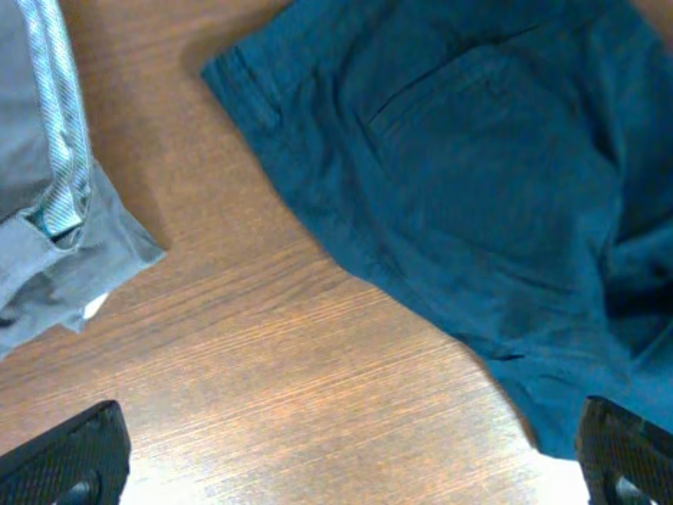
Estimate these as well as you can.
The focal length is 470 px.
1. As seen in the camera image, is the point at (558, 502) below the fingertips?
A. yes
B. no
A
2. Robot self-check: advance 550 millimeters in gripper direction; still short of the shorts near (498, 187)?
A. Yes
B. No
B
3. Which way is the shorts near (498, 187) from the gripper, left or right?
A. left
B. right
B
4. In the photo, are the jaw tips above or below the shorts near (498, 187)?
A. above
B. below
B
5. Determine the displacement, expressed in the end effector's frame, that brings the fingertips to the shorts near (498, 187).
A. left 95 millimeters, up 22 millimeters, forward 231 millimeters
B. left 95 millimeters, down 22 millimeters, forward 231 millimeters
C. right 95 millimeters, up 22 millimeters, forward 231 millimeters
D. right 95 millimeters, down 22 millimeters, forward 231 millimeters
D
